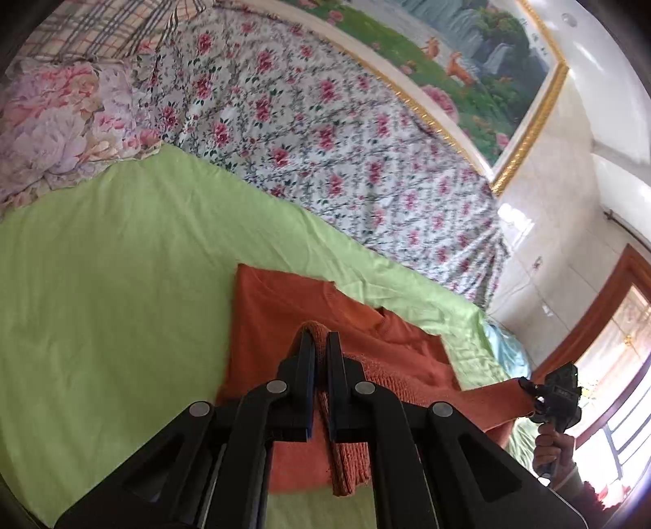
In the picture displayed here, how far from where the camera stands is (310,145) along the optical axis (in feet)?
1.57

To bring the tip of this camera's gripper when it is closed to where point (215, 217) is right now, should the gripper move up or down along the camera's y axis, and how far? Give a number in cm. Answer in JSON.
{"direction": "up", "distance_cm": 13.1}

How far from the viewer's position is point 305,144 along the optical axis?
475mm

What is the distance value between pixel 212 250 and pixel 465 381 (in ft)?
1.97

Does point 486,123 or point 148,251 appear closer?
point 148,251

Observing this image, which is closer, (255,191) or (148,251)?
(148,251)

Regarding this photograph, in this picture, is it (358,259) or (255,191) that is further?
(358,259)

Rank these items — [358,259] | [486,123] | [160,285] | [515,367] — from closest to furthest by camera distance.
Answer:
1. [160,285]
2. [358,259]
3. [486,123]
4. [515,367]

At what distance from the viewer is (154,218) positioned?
31.4 centimetres

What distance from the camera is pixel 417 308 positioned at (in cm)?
61.6

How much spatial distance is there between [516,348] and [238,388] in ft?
6.39

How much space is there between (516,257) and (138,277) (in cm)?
163.2

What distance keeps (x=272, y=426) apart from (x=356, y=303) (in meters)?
0.42

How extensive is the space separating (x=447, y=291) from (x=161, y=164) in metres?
0.89

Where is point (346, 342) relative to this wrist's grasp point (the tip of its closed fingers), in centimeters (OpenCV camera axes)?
(4.0, 6.9, 23.8)

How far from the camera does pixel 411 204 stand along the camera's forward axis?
2.080ft

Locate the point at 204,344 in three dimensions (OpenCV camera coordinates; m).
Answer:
(-0.127, 0.078, 0.246)

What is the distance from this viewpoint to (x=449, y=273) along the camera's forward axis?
2.637ft

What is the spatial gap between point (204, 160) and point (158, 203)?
182mm

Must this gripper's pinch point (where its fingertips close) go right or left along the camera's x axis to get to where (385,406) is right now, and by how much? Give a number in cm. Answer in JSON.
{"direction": "right", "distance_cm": 2.1}

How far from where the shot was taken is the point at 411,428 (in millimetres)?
65

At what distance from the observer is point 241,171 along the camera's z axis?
1.625 ft

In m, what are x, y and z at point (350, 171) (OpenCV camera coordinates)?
(0.069, -0.231, 0.538)

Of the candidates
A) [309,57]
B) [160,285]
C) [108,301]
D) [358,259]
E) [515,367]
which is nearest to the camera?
[108,301]

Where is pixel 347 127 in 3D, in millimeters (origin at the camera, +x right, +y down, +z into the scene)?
(58, -310, 469)

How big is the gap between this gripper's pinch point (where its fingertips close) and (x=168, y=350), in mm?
179

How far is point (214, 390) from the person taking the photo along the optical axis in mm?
213
